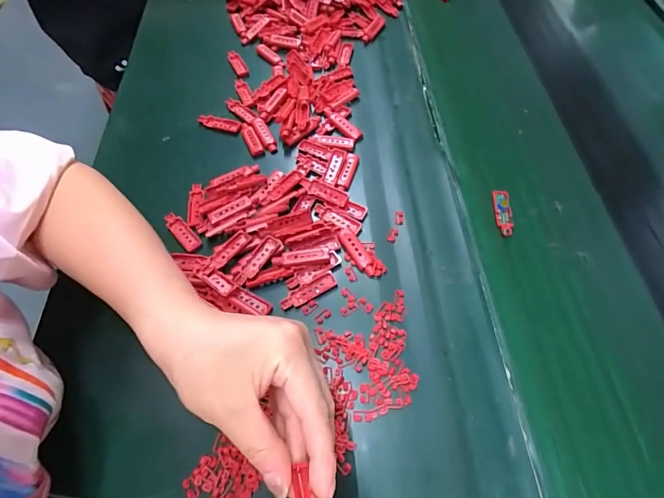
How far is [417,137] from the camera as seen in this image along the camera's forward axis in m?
0.45

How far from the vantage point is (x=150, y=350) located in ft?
0.77

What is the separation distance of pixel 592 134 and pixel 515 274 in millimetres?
589

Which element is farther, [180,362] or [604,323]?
[604,323]

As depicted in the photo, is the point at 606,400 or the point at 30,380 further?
the point at 606,400

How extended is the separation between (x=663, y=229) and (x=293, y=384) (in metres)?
0.83

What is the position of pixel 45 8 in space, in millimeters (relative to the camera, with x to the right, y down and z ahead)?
(-533, -451, 756)

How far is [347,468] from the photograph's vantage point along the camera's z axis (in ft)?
0.93

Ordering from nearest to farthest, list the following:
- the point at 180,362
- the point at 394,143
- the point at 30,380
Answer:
the point at 180,362, the point at 30,380, the point at 394,143

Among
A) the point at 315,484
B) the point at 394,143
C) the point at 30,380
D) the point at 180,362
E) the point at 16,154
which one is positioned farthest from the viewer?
the point at 394,143

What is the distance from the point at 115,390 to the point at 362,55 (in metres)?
0.49

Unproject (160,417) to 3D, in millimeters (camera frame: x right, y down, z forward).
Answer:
(-137, 135, 319)

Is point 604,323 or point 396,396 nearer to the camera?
point 396,396

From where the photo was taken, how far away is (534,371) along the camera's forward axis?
0.33 meters

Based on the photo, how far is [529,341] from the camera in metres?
0.34

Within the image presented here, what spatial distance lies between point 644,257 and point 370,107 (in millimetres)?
651

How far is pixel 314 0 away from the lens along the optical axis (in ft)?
1.91

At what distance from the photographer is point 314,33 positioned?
0.55m

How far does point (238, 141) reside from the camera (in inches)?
18.67

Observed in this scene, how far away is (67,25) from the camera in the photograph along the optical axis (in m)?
0.78

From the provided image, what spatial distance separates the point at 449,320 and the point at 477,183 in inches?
7.22

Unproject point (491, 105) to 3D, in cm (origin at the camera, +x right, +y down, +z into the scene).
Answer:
(24.2, -21.6, 56.8)

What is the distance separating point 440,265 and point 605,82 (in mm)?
622
